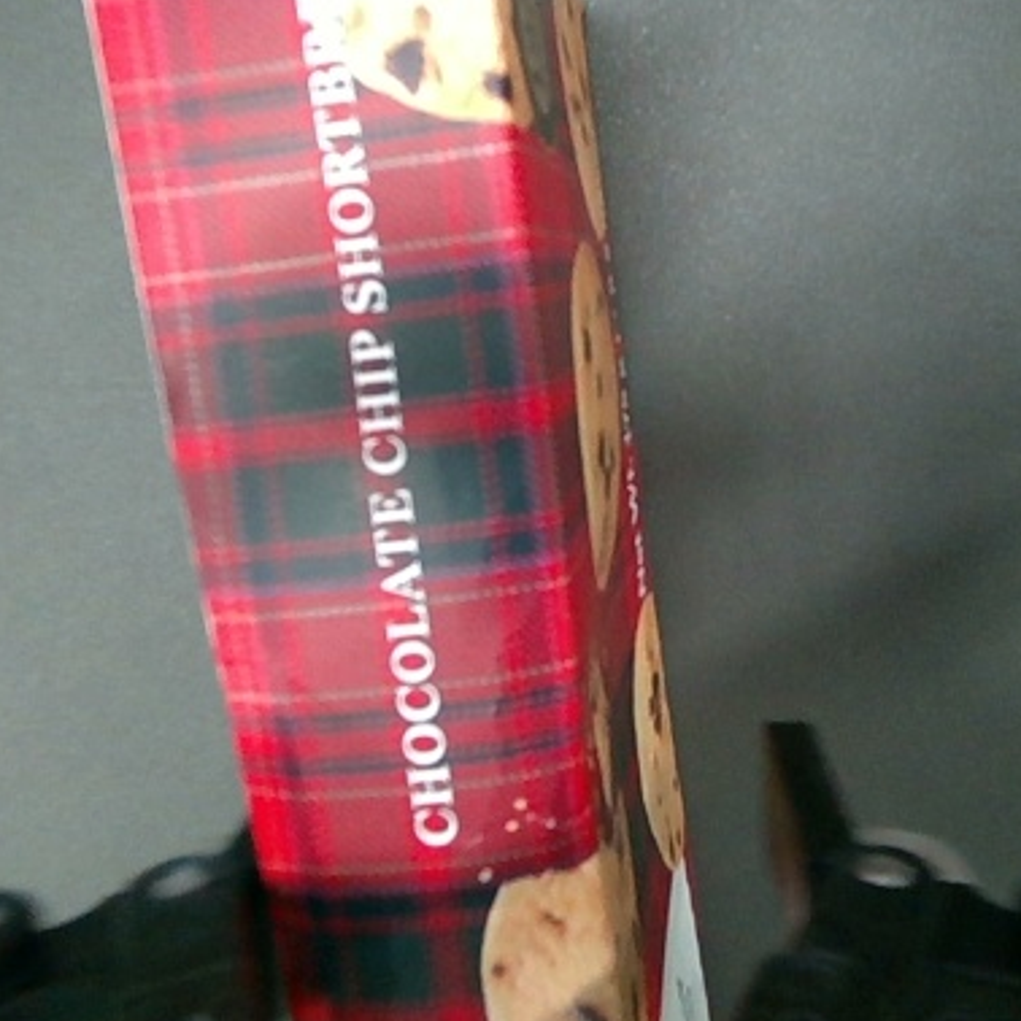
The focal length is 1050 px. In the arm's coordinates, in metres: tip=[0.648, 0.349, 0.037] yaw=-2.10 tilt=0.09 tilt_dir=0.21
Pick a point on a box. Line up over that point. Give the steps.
Box: at (393, 430)
Where the gripper would land: (551, 752)
Offset right in the image ≈ -0.007 m
Offset up in the image ≈ 0.057 m
Image right, in the arm's axes = (cos(yaw), sin(yaw)) = (cos(-2.10), sin(-2.10)) = (-0.505, -0.863)
Image up, in the arm's axes = (-sin(yaw), cos(yaw)) = (0.863, -0.505)
Move = offset right · image right + offset up · image up = -0.007 · (-0.505, -0.863) + 0.057 · (0.863, -0.505) = (0.053, -0.023) m
New position = tip + move = (0.648, 0.349) + (0.053, -0.023) = (0.701, 0.326) m
Length of the move = √(0.053² + (-0.023)²) = 0.058 m
Lined up already (within 0.02 m)? 0.058 ≥ 0.02, so no
